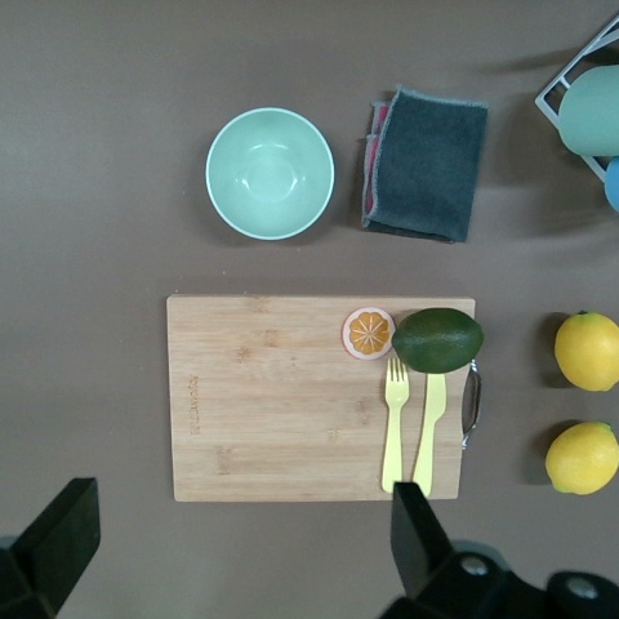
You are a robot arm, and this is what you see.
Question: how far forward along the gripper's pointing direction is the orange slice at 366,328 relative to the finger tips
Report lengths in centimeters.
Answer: 37.3 centimeters.

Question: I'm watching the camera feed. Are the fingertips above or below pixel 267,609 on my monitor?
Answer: Above.

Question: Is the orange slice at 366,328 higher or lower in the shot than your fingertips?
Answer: Higher.

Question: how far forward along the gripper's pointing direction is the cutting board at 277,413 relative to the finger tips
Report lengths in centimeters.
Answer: 38.2 centimeters.

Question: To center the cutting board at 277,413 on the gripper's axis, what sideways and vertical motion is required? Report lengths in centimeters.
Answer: 0.9 centimeters right and 9.8 centimeters down.

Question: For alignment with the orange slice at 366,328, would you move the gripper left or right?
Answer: Right.

